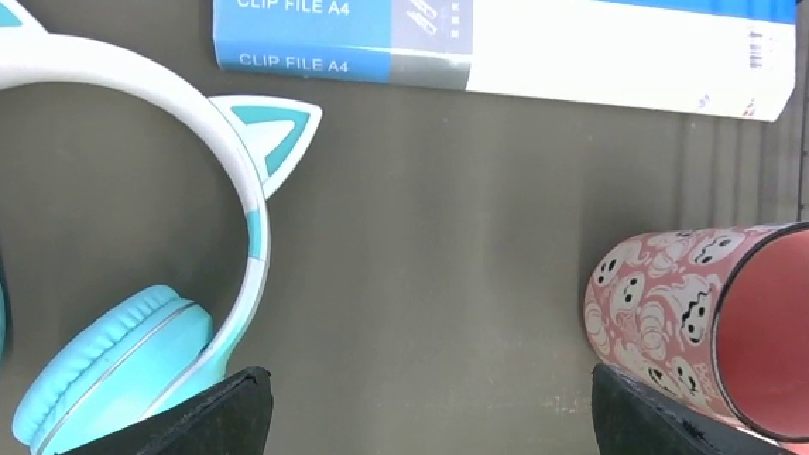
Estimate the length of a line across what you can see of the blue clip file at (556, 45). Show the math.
True span ≈ 31.8 cm
Endpoints: (213, 45), (795, 45)
Apparent span = 795 - 213 = 582 px
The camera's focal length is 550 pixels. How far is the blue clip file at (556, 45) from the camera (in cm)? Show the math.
Depth = focal length × true span / apparent span = 550 × 31.8 / 582 = 30.1 cm
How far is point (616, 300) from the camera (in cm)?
27.9
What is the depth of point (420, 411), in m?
0.312
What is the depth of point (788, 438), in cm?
21.5
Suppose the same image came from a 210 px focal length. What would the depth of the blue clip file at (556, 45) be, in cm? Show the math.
Depth = focal length × true span / apparent span = 210 × 31.8 / 582 = 11.5 cm
